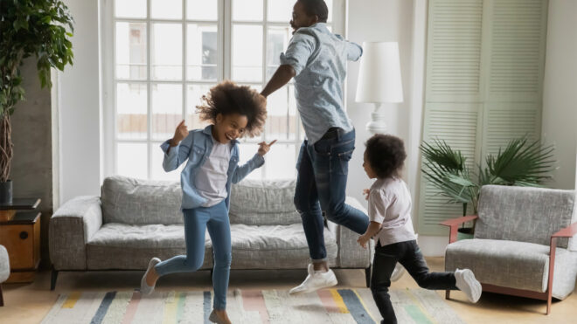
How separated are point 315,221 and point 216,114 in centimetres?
72

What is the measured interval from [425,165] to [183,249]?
6.68ft

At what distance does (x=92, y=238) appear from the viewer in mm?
4629

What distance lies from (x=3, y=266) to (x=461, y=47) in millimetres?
3506

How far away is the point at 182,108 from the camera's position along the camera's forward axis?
5512 mm

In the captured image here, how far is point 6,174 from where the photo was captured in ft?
15.6

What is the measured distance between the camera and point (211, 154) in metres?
3.36

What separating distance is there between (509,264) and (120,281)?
8.12 ft

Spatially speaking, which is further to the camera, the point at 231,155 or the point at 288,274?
the point at 288,274

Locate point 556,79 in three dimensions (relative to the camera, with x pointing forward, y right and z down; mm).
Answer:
(5332, 1947, -603)

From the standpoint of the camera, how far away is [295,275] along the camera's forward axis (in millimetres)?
5051

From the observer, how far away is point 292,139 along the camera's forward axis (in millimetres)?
5633

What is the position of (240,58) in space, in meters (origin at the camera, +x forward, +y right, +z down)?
(5.51, -0.36, -0.78)

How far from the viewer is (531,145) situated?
518 centimetres

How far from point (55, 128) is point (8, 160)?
0.48 m

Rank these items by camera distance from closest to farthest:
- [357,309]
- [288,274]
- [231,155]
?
[231,155]
[357,309]
[288,274]

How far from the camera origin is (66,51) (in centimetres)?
468

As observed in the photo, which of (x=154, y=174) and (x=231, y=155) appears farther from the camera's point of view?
(x=154, y=174)

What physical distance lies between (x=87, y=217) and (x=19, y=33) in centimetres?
124

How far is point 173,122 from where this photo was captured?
5543mm

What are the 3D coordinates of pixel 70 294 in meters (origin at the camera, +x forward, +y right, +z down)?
(4.53, -1.35, 0.82)

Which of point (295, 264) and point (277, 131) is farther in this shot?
point (277, 131)

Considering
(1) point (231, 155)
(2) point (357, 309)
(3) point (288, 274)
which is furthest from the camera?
(3) point (288, 274)
